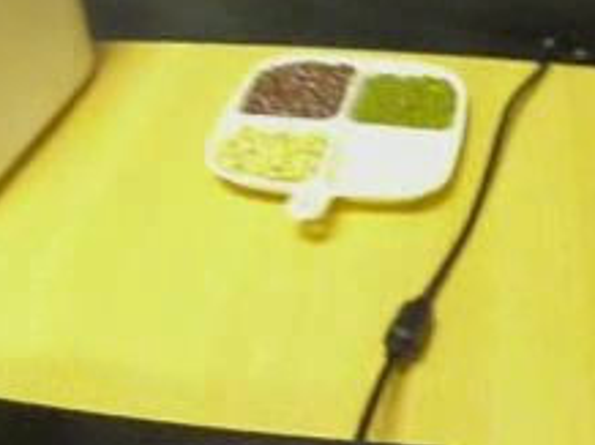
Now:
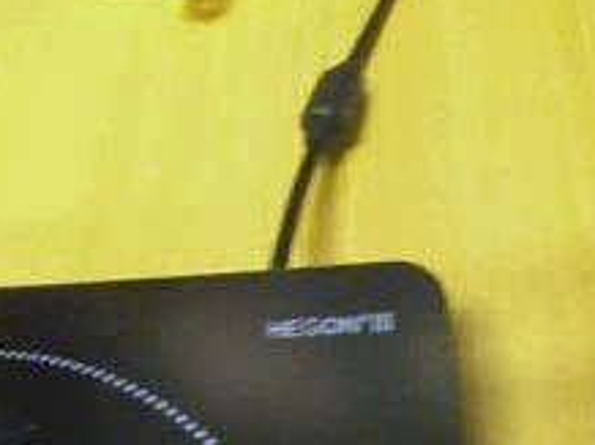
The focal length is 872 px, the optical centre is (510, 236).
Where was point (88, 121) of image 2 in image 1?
[214, 305]
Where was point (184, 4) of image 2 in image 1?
[300, 225]
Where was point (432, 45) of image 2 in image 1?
[489, 288]
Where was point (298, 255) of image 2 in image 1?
[373, 435]
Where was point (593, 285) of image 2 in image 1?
out of view
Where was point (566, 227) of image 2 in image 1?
out of view
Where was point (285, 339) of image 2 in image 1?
out of view
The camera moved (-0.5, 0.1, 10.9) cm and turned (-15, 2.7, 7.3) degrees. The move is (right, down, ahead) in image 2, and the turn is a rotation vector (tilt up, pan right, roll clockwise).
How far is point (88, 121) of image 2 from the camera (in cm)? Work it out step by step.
Match in image 1: (214, 305)
Lens distortion: too large to triangulate
Depth ≈ 33.7 cm
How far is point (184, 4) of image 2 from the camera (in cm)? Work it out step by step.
Match in image 1: (300, 225)
Lens distortion: too large to triangulate
Depth ≈ 37.9 cm
